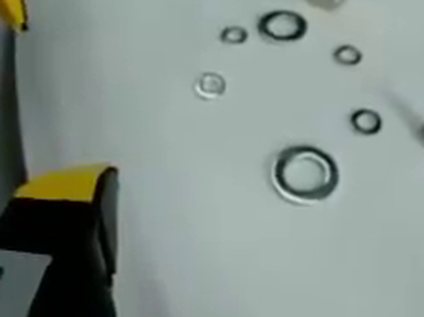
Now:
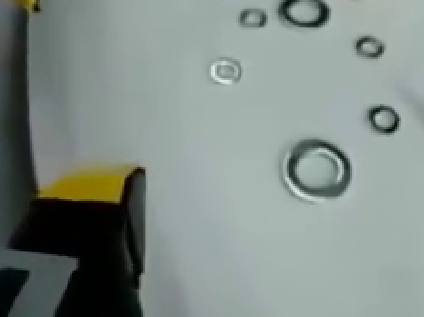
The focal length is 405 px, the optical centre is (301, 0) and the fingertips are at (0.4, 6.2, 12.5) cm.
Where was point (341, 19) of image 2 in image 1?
[318, 31]
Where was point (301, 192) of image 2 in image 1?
[289, 195]
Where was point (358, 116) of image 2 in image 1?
[341, 120]
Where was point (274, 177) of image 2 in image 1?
[263, 182]
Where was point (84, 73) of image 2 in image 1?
[73, 94]
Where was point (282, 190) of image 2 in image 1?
[271, 194]
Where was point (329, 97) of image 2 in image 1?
[312, 104]
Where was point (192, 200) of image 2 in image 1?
[183, 209]
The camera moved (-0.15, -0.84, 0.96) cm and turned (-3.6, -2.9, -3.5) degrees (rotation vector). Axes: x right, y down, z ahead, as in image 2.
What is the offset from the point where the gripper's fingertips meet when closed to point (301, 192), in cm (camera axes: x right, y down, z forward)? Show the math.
In image 1: (289, 195)
Lens distortion: large, but it mostly cancels out here
Corrected for the turn = (289, 195) rotated by (3.6, 2.9, 3.5) degrees = (299, 164)
Disparity in y = 164 - 192 = -28 px
Pixels from centre = 164 - 0 = 164 px
Depth = (focal length × move down - pixels from centre × move ahead) / disparity = (405 × (-0.84) - 164 × 0.96) / (-28) = (-340.2 - 157.44) / (-28) = -497.64 / (-28) = 17.8 cm
Right of the camera ≈ 0.0 cm
Down from the camera ≈ 9.2 cm
From the fingertips = (right, down, depth) - fingertips = (0.0, 9.2, 17.8) - (0.4, 6.2, 12.5) = (-0.4, 3.0, 5.3) cm
Between the fingers? no
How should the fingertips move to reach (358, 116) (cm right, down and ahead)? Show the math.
In image 1: (341, 120)
Lens distortion: small
Corrected for the turn = (341, 120) rotated by (3.6, 2.9, 3.5) degrees = (354, 96)
Disparity in y = 96 - 116 = -20 px
Pixels from centre = 96 - 0 = 96 px
Depth = (focal length × move down - pixels from centre × move ahead) / disparity = (405 × (-0.84) - 96 × 0.96) / (-20) = (-340.2 - 92.16) / (-20) = -432.36 / (-20) = 21.6 cm
Right of the camera ≈ 3.1 cm
Down from the camera ≈ 6.5 cm
From the fingertips = (right, down, depth) - fingertips = (3.1, 6.5, 21.6) - (0.4, 6.2, 12.5) = (2.7, 0.3, 9.1) cm
Between the fingers? no
